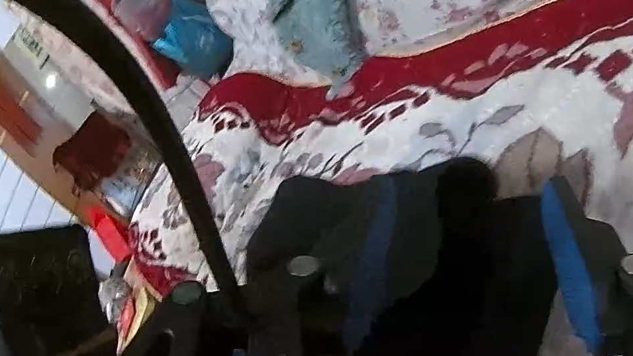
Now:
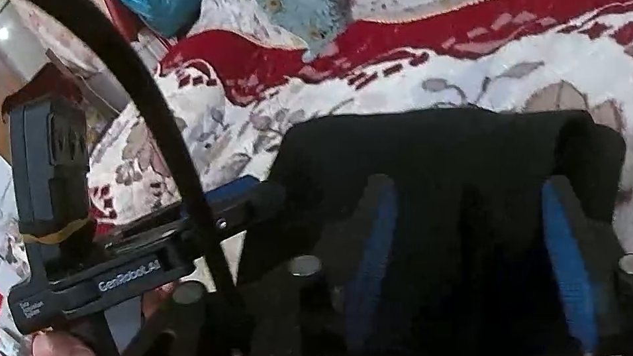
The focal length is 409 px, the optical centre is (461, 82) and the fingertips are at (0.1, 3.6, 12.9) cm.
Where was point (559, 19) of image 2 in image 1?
[549, 50]
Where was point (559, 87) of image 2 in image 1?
[534, 137]
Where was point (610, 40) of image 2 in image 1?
[593, 76]
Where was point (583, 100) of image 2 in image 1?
[557, 151]
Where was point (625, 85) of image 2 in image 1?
[600, 132]
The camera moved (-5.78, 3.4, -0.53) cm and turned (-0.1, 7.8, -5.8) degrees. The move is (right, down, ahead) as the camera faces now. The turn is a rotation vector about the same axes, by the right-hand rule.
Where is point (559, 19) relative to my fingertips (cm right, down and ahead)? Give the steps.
In image 1: (549, 50)
Lens distortion: small
Without the rotation = (549, 50) rotated by (0.1, -7.8, 5.8) degrees = (495, 56)
Shift in x = 495 - 559 = -64 px
Pixels from centre = 495 - 461 = 34 px
Depth = (focal length * move right - pixels from centre * move ahead) / shift = (409 * (-5.78) - 34 * (-0.53)) / (-64) = (-2364.02 - (-18.02)) / (-64) = -2346 / (-64) = 36.7 cm
Right of the camera ~ 9.0 cm
Down from the camera ~ -5.8 cm
From the fingertips = (right, down, depth) - fingertips = (9.0, -5.8, 36.7) - (0.1, 3.6, 12.9) = (8.9, -9.4, 23.8) cm
Between the fingers? no
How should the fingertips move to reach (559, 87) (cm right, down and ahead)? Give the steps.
In image 1: (534, 137)
Lens distortion: small
Without the rotation = (534, 137) rotated by (0.1, -7.8, 5.8) degrees = (472, 140)
Shift in x = 472 - 559 = -87 px
Pixels from centre = 472 - 461 = 11 px
Depth = (focal length * move right - pixels from centre * move ahead) / shift = (409 * (-5.78) - 11 * (-0.53)) / (-87) = (-2364.02 - (-5.83)) / (-87) = -2358.19 / (-87) = 27.1 cm
Right of the camera = (x - centre x) * depth / focal length = (559 - 461) * 27.1 / 409 = 6.5 cm
Down from the camera = (y - centre y) * depth / focal length = (87 - 82) * 27.1 / 409 = 0.3 cm
From the fingertips = (right, down, depth) - fingertips = (6.5, 0.3, 27.1) - (0.1, 3.6, 12.9) = (6.4, -3.3, 14.2) cm
Between the fingers? no
